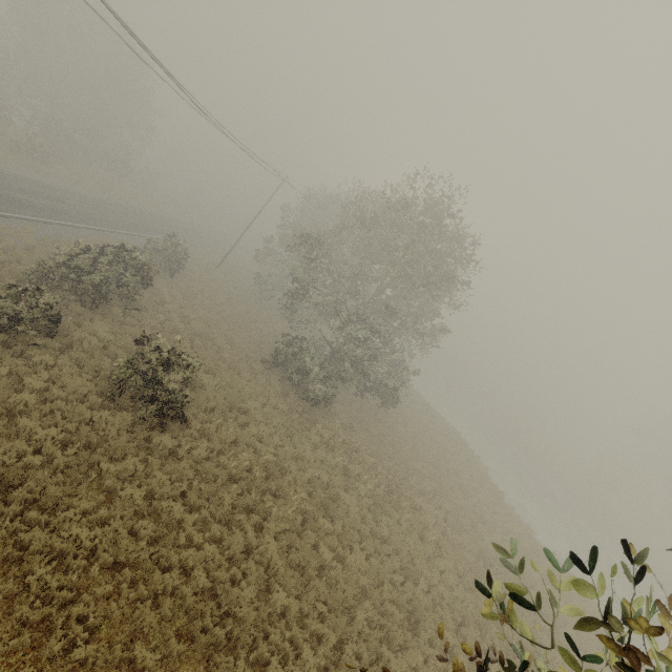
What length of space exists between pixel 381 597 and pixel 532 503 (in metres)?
28.4

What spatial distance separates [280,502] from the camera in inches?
463

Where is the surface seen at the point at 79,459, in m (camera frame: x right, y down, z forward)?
(-6.95, 3.34, 9.09)

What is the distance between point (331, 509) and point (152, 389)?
7.83m

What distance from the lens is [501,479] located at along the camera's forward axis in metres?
33.0

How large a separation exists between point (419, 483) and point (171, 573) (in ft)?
50.4

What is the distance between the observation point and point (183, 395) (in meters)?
11.8

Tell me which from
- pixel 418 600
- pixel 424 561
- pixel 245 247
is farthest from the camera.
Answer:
pixel 245 247

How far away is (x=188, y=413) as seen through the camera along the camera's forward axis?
42.9ft

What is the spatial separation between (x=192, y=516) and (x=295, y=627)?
12.8ft

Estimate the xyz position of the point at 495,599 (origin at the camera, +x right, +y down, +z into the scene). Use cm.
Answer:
(110, 183, 233)

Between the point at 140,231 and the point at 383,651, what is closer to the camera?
the point at 383,651

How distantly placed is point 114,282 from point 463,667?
19.0m

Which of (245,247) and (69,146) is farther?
(245,247)

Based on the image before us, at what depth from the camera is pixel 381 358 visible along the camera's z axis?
22281 millimetres

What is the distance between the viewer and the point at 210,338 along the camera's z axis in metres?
20.3

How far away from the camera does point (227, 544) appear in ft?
31.0

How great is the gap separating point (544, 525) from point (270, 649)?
2988 cm

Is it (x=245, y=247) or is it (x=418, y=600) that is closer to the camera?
(x=418, y=600)

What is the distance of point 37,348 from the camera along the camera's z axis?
460 inches

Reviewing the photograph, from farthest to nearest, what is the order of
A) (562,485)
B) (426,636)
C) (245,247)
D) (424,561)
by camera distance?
(245,247), (562,485), (424,561), (426,636)
